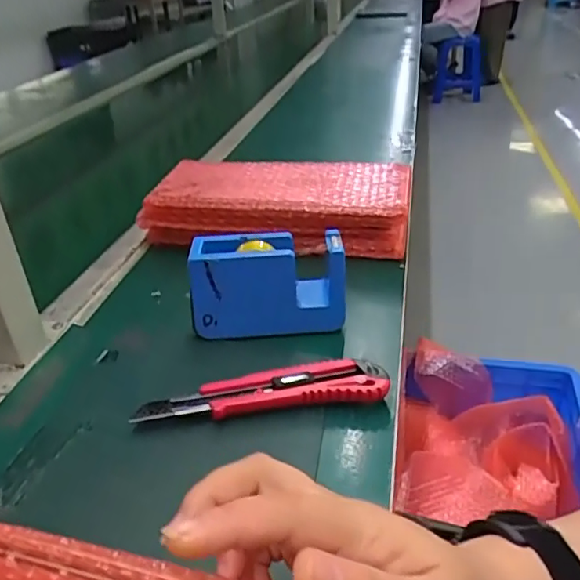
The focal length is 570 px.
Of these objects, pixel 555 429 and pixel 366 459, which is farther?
pixel 555 429

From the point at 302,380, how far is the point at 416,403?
0.69 metres

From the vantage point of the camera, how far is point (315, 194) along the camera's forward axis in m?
0.61

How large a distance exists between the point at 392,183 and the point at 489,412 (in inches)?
22.23

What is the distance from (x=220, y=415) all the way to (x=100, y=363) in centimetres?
13.2

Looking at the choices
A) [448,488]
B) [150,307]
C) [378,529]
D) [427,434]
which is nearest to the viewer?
[378,529]

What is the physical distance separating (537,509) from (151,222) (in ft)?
2.14

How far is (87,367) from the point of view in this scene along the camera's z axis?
472 millimetres

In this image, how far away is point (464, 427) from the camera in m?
1.01

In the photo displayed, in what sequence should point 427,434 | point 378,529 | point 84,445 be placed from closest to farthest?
point 378,529 → point 84,445 → point 427,434

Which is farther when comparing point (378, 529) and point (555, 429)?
point (555, 429)

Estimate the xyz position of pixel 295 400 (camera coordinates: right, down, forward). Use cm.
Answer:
(0.4, 7.8, 40.7)

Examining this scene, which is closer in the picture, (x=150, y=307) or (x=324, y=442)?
(x=324, y=442)

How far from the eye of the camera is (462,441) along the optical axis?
3.312 ft

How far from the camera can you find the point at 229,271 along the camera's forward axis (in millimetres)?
466

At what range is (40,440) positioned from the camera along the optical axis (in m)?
0.40

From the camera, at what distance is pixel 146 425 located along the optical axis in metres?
0.40

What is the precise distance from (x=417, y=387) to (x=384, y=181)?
21.12 inches

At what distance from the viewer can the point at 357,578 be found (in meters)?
0.19

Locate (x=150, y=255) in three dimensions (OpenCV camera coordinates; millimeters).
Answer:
(-159, -39, 655)

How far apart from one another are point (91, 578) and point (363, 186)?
49.6 centimetres

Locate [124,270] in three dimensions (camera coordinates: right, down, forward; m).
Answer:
(-0.180, -0.021, 0.621)

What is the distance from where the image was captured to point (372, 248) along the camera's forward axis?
611mm
